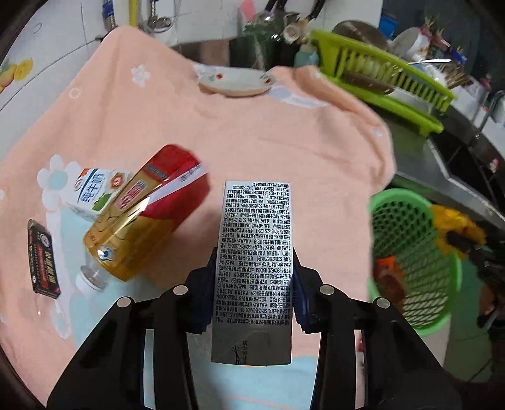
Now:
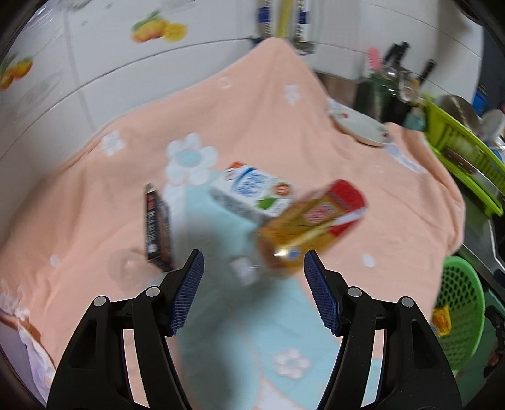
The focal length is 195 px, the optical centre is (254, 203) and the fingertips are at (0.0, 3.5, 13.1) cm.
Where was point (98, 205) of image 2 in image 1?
[5, 256]
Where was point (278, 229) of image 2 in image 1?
[91, 229]
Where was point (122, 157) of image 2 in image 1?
[5, 206]
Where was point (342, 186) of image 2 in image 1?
[164, 153]
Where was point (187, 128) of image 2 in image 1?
[48, 152]
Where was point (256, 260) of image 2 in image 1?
[96, 267]
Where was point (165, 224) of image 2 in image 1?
[47, 252]
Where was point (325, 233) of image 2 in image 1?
[135, 218]
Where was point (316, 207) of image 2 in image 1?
[128, 189]
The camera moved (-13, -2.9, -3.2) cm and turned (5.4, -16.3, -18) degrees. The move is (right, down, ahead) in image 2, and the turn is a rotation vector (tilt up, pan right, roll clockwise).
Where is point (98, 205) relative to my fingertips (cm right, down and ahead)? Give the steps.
Same point in image 1: (5, 256)
Lens distortion: too large to triangulate
Depth: about 22.5 cm
Right of the camera: about -23.5 cm
Down from the camera: about 0.3 cm
Offset = (right, down, depth) - fingertips = (-23.5, 0.3, 22.5) - (0.0, 3.5, 13.1) = (-23.5, -3.2, 9.4) cm
Would closing now pinch that exact spot? no
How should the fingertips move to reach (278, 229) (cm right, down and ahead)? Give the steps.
Same point in image 1: (91, 229)
Lens distortion: too large to triangulate
Depth: about 19.5 cm
Right of the camera = (x - centre x) * depth / focal length = (278 - 254) * 19.5 / 195 = 2.4 cm
Down from the camera = (y - centre y) * depth / focal length = (229 - 203) * 19.5 / 195 = 2.6 cm
Offset = (right, down, depth) - fingertips = (2.4, 2.6, 19.5) - (0.0, 3.5, 13.1) = (2.4, -0.9, 6.4) cm
Would closing now pinch that exact spot? no
